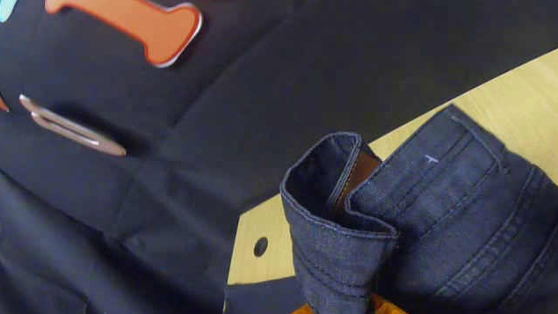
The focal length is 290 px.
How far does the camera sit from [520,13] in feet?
0.816

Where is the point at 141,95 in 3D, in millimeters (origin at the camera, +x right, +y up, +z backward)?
(-258, 131, -469)

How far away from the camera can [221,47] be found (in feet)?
1.257

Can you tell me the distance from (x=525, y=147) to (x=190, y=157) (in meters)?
0.584

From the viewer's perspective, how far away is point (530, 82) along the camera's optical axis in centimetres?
23.3

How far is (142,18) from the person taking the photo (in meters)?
0.334

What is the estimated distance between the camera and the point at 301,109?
1.555 feet

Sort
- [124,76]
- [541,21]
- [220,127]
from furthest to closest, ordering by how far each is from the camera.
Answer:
[220,127]
[124,76]
[541,21]

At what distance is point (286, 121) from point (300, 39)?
178 millimetres

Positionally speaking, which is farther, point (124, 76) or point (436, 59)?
point (124, 76)

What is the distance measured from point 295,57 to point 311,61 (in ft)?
0.080

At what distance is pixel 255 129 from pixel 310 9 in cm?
26.9

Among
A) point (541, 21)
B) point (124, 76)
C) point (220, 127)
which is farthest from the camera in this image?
point (220, 127)

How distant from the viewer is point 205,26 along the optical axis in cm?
35.4

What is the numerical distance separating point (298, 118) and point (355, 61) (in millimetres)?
154

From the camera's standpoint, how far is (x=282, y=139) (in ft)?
1.738

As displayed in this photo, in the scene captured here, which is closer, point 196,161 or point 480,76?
point 480,76

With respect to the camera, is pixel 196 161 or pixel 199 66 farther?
pixel 196 161

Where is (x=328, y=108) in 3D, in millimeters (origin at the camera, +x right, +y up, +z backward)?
(80, 93, -463)

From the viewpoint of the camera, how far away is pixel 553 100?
0.644 ft

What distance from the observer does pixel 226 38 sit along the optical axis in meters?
0.370

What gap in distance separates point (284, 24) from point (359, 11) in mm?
102

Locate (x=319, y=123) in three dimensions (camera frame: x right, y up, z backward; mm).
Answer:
(69, 67, -488)
